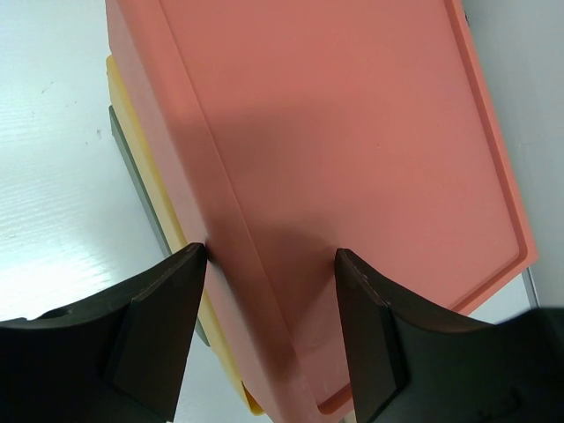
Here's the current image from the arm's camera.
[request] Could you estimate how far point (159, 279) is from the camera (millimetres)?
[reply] 101 millimetres
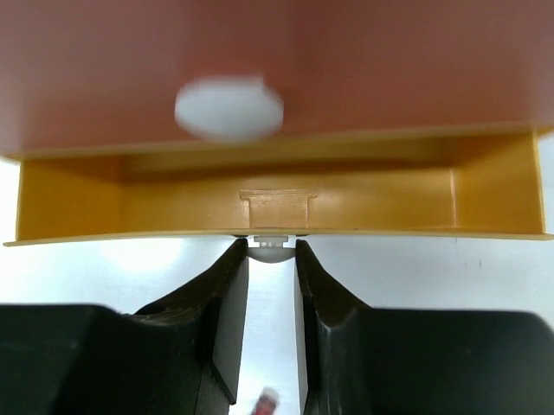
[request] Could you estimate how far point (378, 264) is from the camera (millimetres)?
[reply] 242 millimetres
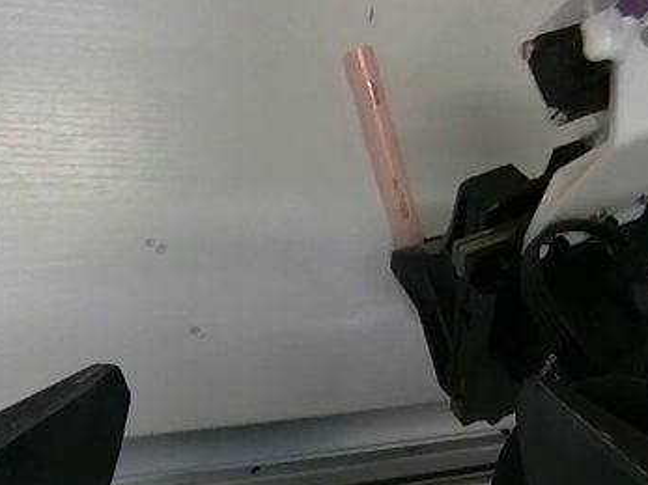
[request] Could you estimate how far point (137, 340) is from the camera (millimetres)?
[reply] 317 millimetres
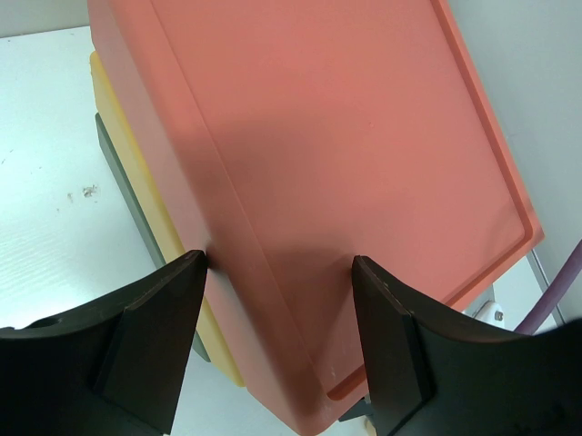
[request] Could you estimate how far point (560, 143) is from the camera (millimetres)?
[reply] 545 millimetres
